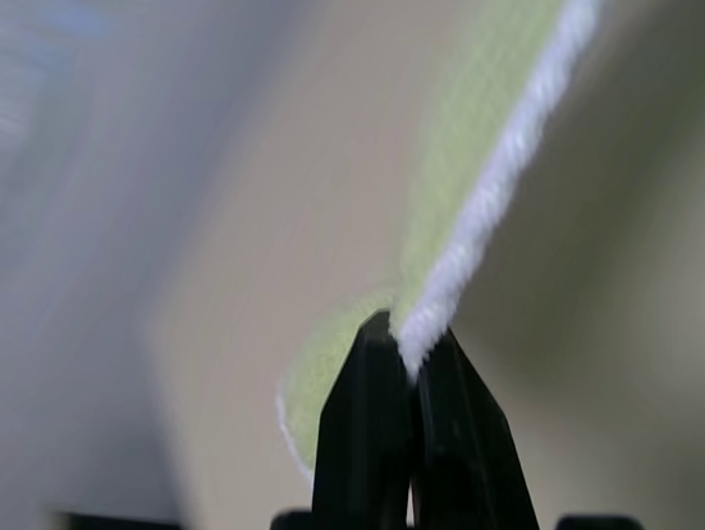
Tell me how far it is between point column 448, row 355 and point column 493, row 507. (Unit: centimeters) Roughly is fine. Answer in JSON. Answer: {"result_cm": 3}
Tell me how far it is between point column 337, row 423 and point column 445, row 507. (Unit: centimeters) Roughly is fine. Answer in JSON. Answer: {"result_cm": 2}
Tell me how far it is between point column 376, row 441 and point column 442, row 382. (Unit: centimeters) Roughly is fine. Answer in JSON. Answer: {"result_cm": 2}
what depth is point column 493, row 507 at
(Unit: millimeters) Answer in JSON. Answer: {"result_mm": 67}
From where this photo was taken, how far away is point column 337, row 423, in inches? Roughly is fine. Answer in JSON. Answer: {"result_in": 3}
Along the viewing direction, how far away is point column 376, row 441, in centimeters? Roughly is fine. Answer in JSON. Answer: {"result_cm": 7}
